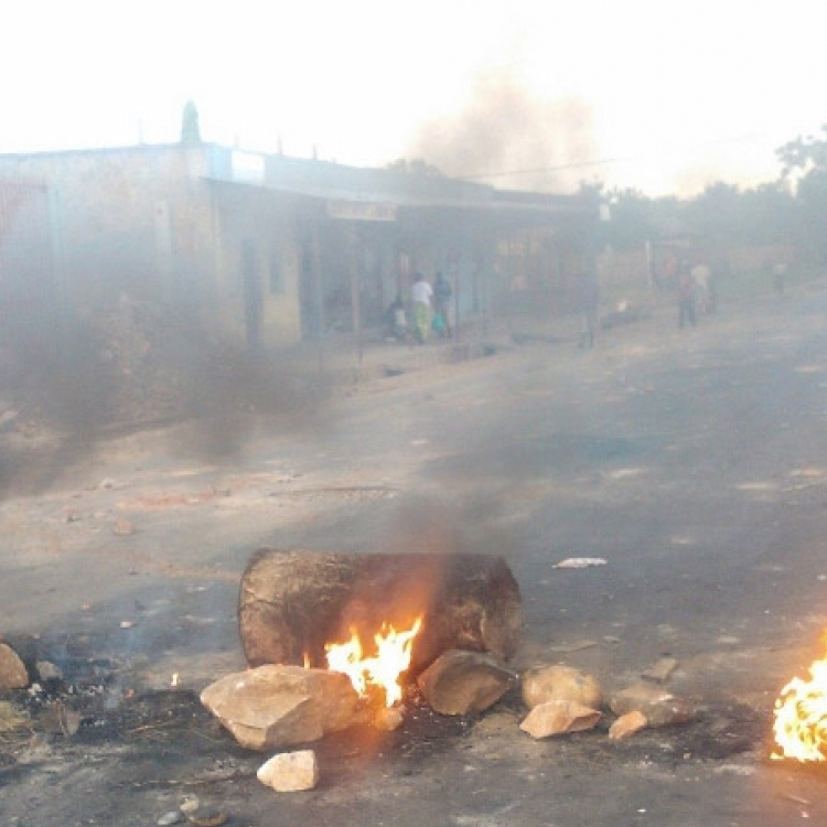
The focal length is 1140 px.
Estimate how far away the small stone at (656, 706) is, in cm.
405.9
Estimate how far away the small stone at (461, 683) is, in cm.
427.3
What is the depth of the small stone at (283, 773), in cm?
371.9
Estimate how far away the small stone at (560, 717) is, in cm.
398.8
